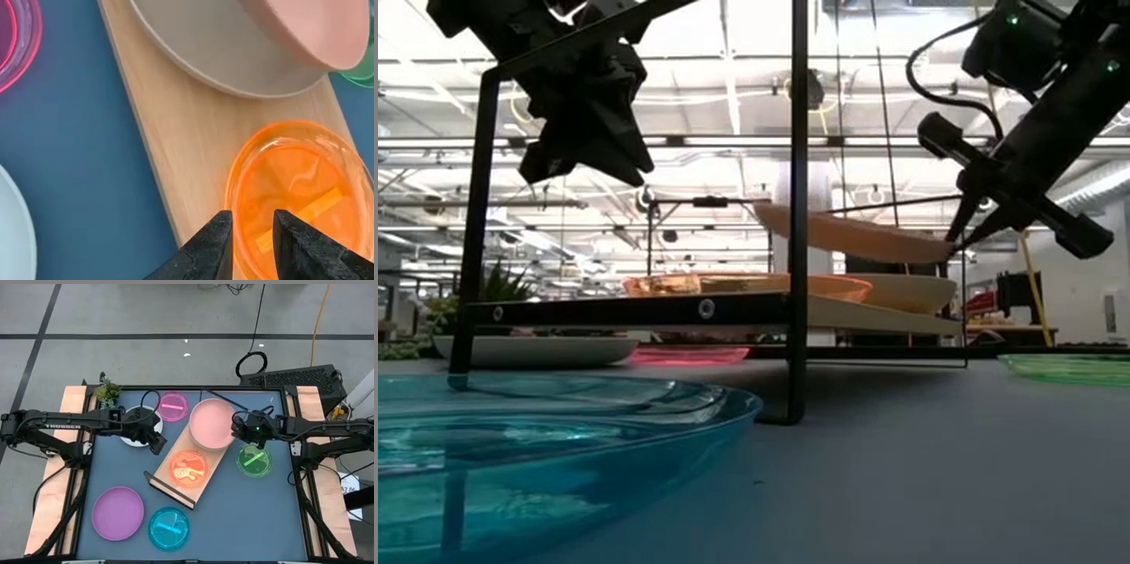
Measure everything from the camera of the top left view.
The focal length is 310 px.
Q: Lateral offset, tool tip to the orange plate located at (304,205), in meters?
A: Something like 0.053 m right.
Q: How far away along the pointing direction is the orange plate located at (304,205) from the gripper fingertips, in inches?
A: The orange plate located at (304,205): 5.5 in.
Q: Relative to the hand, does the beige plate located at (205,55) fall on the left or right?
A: Left for the beige plate located at (205,55).
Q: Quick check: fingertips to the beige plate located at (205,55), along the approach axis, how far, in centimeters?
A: Approx. 14.3 cm.
